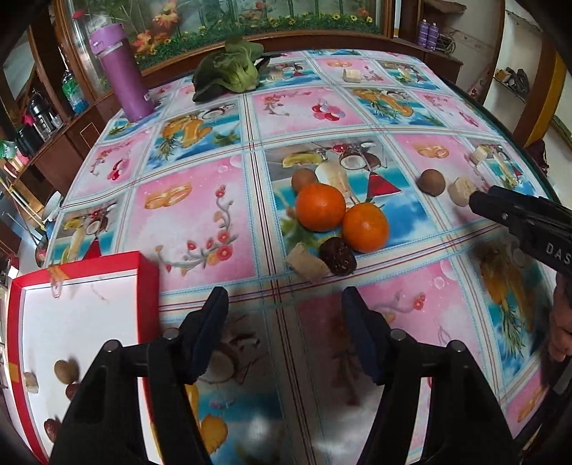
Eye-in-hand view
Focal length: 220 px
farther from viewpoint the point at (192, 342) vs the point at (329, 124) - The point at (329, 124)
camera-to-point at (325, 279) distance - 138 mm
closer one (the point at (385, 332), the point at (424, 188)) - The point at (385, 332)
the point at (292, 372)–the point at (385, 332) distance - 64 mm
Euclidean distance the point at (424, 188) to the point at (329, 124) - 128 mm
